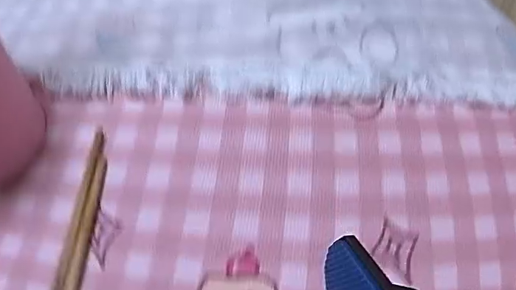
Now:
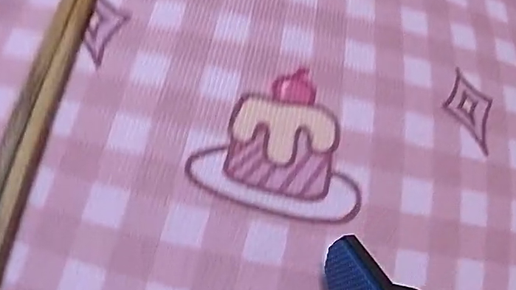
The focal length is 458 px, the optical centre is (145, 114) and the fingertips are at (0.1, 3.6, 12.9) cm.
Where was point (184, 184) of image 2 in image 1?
out of view
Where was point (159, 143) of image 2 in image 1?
out of view
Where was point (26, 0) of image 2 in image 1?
[48, 215]
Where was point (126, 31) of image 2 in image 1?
[120, 238]
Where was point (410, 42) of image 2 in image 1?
[342, 203]
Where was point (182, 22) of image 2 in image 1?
[159, 224]
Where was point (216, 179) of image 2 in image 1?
out of view
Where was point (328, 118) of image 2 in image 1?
[268, 284]
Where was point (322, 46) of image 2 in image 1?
[265, 224]
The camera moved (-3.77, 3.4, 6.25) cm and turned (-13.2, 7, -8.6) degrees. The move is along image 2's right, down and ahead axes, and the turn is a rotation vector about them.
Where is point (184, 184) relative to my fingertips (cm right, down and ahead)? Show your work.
Same point in image 1: out of view, so can't triangulate
Depth ≈ 13.5 cm
Right of the camera = (x - centre x) * depth / focal length = (184 - 145) * 13.5 / 458 = 1.1 cm
Down from the camera = (y - centre y) * depth / focal length = (184 - 114) * 13.5 / 458 = 2.1 cm
Offset = (right, down, depth) - fingertips = (1.1, 2.1, 13.5) - (0.1, 3.6, 12.9) = (1.0, -1.5, 0.6) cm
Is that point where the fingertips would close? maybe
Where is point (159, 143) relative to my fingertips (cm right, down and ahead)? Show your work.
Same point in image 1: out of view, so can't triangulate
Depth ≈ 14.1 cm
Right of the camera = (x - centre x) * depth / focal length = (159 - 145) * 14.1 / 458 = 0.4 cm
Down from the camera = (y - centre y) * depth / focal length = (143 - 114) * 14.1 / 458 = 0.9 cm
Offset = (right, down, depth) - fingertips = (0.4, 0.9, 14.1) - (0.1, 3.6, 12.9) = (0.3, -2.7, 1.2) cm
Is that point where the fingertips would close? no
